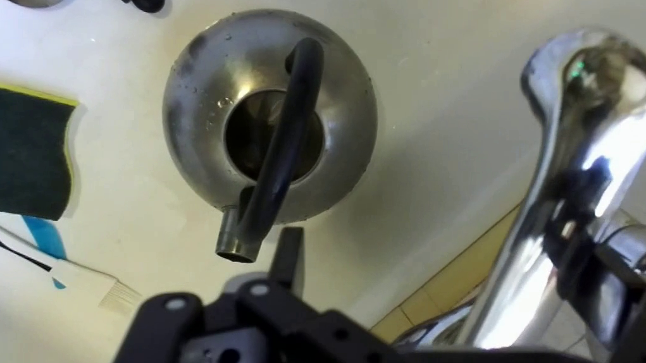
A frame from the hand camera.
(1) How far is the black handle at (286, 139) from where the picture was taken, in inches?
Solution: 9.9 inches
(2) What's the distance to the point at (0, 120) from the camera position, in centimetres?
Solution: 41.7 centimetres
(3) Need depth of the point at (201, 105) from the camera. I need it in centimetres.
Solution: 35.6 centimetres
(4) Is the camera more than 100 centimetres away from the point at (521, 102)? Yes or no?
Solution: No
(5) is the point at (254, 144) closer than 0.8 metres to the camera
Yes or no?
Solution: Yes
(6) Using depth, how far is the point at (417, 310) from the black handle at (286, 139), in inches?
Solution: 7.8 inches
